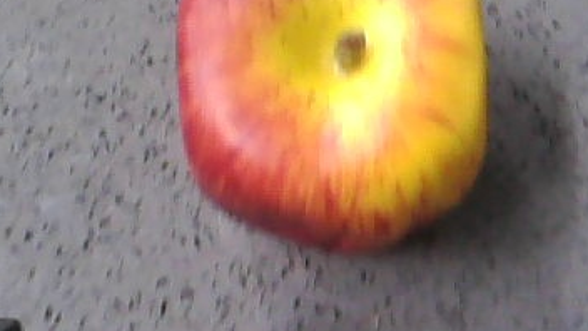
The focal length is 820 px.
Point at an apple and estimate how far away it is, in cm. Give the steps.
Location: (333, 52)
Endpoints: (180, 84), (485, 74)
Apparent size = √((485 - 180)² + (84 - 74)²) = 305 px
Physical size ≈ 5.7 cm
Distance from the camera = focal length · physical size / apparent size = 820 · 5.7 / 305 = 15.3 cm
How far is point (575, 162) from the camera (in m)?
0.215
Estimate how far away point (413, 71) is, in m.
0.152
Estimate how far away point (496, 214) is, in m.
0.211
